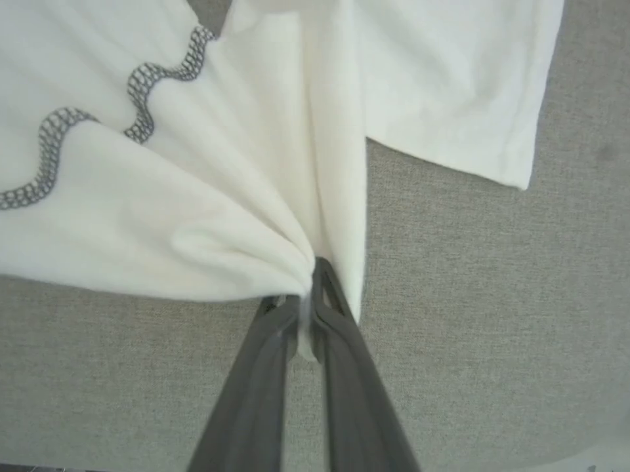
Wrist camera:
is pixel (100, 101) closer than 7.3 cm to the camera
True or false?
False
is pixel (108, 120) closer than 5 cm to the camera
True or false?
False
is pixel (271, 200) closer than 20 cm to the camera
True or false?
True
is pixel (215, 126) closer than 8 cm to the camera
True or false?
False
is pixel (556, 425) closer than 40 cm to the camera
True or false?
True
is pixel (86, 454) closer than 8 cm to the camera
True or false?
False
